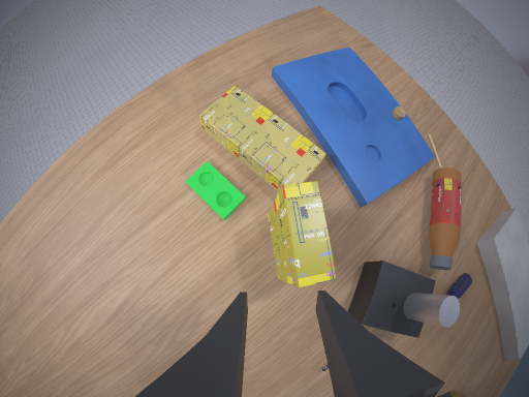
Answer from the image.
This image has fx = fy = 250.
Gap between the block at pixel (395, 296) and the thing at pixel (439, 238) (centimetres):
2.1cm
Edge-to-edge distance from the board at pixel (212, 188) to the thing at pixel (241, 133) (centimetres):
2.7cm
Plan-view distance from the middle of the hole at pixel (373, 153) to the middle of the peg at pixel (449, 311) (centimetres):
18.3cm
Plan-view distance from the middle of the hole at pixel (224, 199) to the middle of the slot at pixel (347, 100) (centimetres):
20.5cm
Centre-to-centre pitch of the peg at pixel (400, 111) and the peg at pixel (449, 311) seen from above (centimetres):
24.9cm
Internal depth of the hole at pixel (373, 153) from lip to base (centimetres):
0.5cm
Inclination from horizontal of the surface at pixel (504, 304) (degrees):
90 deg
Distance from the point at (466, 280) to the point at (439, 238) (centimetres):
8.8cm
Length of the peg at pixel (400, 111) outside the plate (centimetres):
0.9cm
